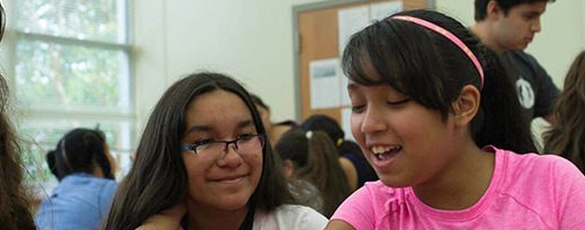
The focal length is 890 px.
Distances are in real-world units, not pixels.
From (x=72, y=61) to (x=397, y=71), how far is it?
5854 millimetres

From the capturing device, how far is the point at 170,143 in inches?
74.5

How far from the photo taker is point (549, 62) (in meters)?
5.15

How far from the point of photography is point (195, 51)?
7002 mm

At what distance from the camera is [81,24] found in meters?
7.01

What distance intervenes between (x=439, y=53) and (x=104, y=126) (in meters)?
5.89

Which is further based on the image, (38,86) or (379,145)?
(38,86)

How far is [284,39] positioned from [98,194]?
3049 millimetres

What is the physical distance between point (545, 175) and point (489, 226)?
0.12 meters

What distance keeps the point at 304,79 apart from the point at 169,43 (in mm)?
1403

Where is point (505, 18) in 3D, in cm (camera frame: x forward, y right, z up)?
(308, 74, 33)

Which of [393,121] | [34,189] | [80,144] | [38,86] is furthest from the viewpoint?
[38,86]

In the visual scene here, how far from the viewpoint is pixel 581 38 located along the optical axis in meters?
5.04

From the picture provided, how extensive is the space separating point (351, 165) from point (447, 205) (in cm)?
238

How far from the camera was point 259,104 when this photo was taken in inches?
126

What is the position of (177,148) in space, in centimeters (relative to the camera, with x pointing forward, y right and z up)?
(189, -24, -7)

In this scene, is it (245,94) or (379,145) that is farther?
(245,94)

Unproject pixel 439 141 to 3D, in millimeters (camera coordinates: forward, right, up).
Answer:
(1423, 237, -43)

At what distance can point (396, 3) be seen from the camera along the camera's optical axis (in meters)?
5.83

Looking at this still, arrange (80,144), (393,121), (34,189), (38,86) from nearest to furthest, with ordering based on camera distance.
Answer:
(393,121) < (34,189) < (80,144) < (38,86)

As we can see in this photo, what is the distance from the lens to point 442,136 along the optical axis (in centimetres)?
143

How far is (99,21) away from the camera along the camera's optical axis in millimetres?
7145

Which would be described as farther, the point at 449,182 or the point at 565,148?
the point at 565,148
